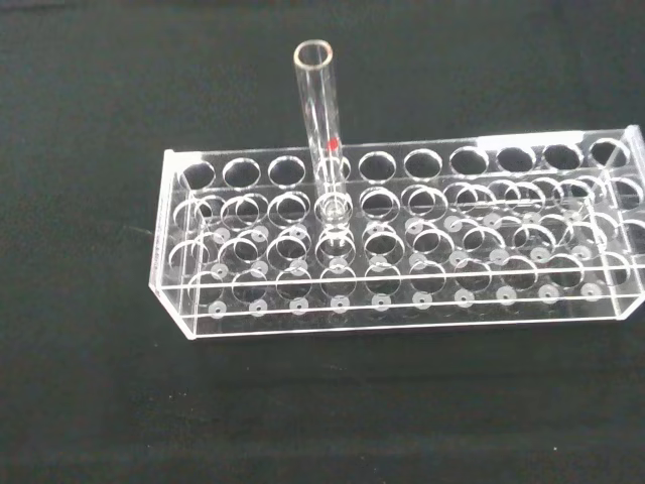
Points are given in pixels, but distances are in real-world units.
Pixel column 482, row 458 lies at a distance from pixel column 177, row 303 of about 7in.
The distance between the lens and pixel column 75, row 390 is 13in.
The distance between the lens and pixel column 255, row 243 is 13in.
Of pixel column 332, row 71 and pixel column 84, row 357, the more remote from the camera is pixel column 84, row 357.
